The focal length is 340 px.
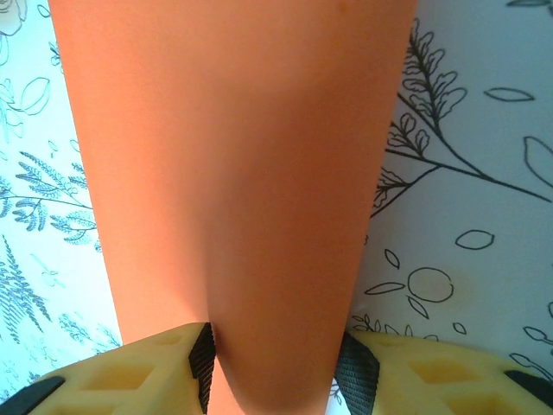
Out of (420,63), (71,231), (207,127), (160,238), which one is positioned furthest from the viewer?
(71,231)

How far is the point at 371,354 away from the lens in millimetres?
73

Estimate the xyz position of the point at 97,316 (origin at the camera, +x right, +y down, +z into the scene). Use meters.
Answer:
(-0.079, 0.047, 0.145)

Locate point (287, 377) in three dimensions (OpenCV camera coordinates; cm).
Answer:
(0.2, 4.7, 9.2)

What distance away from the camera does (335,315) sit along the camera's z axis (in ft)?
0.271

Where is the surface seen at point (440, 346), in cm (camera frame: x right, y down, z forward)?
(3.5, 3.0, 7.2)

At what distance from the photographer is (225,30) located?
0.067 m

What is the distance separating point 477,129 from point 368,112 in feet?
0.060

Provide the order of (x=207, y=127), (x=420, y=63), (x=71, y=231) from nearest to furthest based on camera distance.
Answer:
1. (x=420, y=63)
2. (x=207, y=127)
3. (x=71, y=231)

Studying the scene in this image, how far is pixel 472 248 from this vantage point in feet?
0.212

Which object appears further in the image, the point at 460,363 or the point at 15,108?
the point at 15,108

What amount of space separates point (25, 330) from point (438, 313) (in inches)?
8.72

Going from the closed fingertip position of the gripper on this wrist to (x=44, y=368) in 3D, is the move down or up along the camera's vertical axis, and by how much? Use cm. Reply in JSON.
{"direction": "down", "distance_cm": 6.3}

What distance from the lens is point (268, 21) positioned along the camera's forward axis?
6.2 centimetres

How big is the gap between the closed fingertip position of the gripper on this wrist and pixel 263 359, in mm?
8

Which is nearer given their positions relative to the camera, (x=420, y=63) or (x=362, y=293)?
(x=420, y=63)

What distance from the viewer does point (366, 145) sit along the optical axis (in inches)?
2.54

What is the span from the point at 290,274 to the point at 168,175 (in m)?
0.041

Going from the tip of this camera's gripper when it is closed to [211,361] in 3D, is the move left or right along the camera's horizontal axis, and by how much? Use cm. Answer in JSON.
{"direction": "left", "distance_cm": 2.0}

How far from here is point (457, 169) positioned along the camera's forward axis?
6.0 cm

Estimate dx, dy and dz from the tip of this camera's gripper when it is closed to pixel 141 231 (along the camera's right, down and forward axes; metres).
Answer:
(-0.043, -0.028, 0.010)

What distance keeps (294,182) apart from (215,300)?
0.044 metres

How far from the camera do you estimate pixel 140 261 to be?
0.110 m

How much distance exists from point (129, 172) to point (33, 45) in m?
0.046

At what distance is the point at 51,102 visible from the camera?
0.336 feet

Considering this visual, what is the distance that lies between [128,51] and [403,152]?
0.067m

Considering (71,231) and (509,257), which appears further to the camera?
(71,231)
